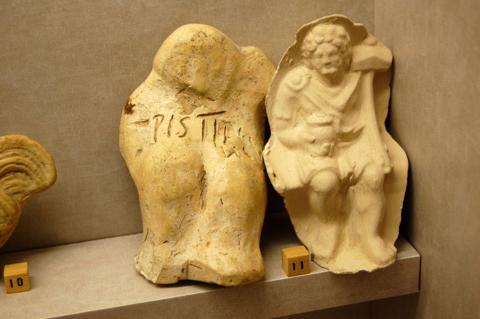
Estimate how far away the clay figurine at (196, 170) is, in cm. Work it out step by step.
Opposite edges: (200, 24), (188, 279)
Real size: about 17.0 cm
Apparent size = sqrt((200 - 188)^2 + (279 - 24)^2) = 255 px
Focal length: about 920 px
Distance from the camera = focal length * real size / apparent size = 920 * 17.0 / 255 = 61.3 cm
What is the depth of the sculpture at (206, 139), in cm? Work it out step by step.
Opposite edges: (200, 24), (188, 279)
Real size: about 17.0 cm
Apparent size = sqrt((200 - 188)^2 + (279 - 24)^2) = 255 px
Distance from the camera = focal length * real size / apparent size = 920 * 17.0 / 255 = 61.3 cm
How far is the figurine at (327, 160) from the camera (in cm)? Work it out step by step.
Opposite edges: (315, 19), (355, 272)
Real size: about 17.7 cm
Apparent size = sqrt((355 - 315)^2 + (272 - 19)^2) = 256 px
Distance from the camera = focal length * real size / apparent size = 920 * 17.7 / 256 = 63.6 cm
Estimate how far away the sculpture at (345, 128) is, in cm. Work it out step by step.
Opposite edges: (315, 19), (354, 272)
Real size: about 17.8 cm
Apparent size = sqrt((354 - 315)^2 + (272 - 19)^2) = 256 px
Distance from the camera = focal length * real size / apparent size = 920 * 17.8 / 256 = 64.0 cm
